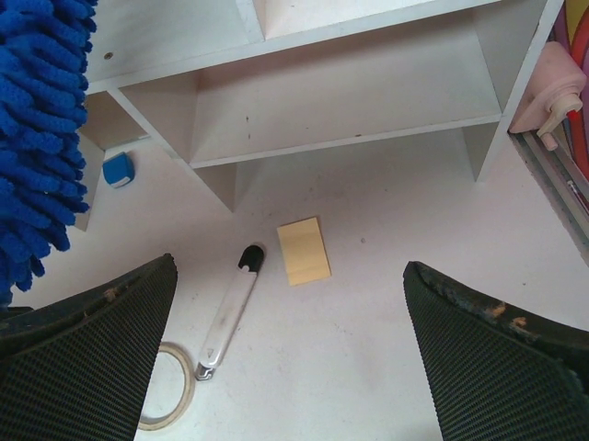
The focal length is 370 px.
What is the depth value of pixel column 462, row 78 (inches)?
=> Pixel column 462, row 78 appears at a camera distance of 13.7 in.
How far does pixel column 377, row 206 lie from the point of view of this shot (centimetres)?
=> Seen from the camera, pixel column 377, row 206 lies at a depth of 45.1 cm.
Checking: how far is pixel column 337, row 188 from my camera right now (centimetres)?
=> Pixel column 337, row 188 is at a depth of 47.4 cm.
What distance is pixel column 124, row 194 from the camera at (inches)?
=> From the viewpoint of this photo, pixel column 124, row 194 is 22.3 in away.
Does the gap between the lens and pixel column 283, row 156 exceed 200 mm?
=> Yes
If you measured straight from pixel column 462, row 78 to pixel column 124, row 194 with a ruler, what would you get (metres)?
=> Going straight from pixel column 462, row 78 to pixel column 124, row 194 covers 0.487 m.
